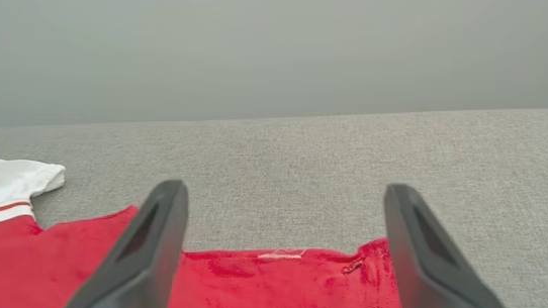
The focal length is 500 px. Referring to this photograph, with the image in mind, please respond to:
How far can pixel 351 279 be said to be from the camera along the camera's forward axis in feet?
0.947

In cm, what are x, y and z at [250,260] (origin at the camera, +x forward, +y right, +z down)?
(30.6, -1.5, 6.6)

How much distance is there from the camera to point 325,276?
0.292 m

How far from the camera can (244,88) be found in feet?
2.287

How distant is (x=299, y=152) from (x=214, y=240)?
123 millimetres

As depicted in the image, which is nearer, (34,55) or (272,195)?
(272,195)

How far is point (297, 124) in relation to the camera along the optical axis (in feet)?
1.534

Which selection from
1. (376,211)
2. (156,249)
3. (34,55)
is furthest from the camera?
(34,55)

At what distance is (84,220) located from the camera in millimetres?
328

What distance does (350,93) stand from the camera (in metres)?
0.685

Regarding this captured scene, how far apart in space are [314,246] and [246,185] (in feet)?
0.283

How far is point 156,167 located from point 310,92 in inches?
13.05

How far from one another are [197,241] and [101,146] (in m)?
0.176

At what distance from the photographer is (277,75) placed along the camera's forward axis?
0.680 m

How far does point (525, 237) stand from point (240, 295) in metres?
0.185

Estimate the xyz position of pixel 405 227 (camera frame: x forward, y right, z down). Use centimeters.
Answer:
(9.3, 2.5, 1.4)

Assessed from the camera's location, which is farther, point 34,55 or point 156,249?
point 34,55

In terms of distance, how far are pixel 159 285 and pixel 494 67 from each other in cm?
65.0

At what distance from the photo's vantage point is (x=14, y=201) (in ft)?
1.163

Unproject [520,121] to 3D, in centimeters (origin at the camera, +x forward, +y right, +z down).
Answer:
(45.0, 22.4, -2.9)

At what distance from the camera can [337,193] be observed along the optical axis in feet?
1.195

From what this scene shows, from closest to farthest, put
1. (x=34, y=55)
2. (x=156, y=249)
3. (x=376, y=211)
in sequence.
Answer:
(x=156, y=249)
(x=376, y=211)
(x=34, y=55)
